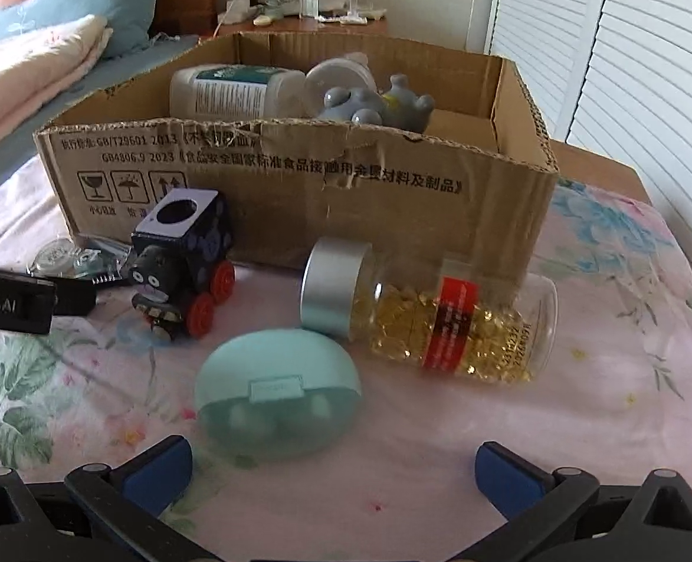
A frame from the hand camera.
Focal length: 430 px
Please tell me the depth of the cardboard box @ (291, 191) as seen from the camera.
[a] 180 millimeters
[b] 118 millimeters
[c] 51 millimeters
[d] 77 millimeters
[a] 180 millimeters
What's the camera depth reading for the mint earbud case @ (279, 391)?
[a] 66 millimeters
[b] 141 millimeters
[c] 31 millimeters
[b] 141 millimeters
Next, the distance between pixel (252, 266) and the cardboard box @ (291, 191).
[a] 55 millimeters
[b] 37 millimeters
[a] 55 millimeters
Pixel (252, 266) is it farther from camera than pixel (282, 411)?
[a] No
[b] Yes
[b] Yes
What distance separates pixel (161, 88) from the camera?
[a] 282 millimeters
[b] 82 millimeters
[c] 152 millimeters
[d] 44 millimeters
[a] 282 millimeters
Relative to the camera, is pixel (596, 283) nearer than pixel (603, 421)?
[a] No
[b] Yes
[a] No
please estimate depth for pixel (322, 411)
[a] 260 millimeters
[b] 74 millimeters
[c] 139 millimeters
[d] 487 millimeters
[c] 139 millimeters
